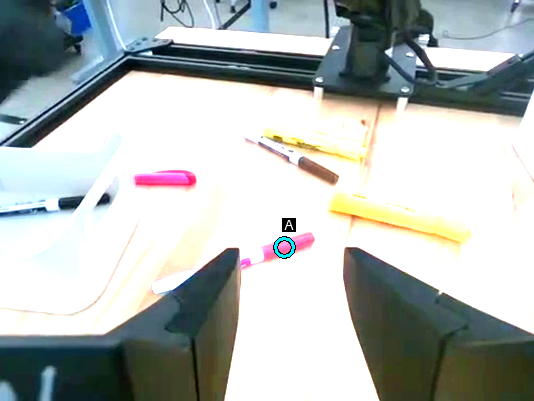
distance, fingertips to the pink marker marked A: 19.1 centimeters
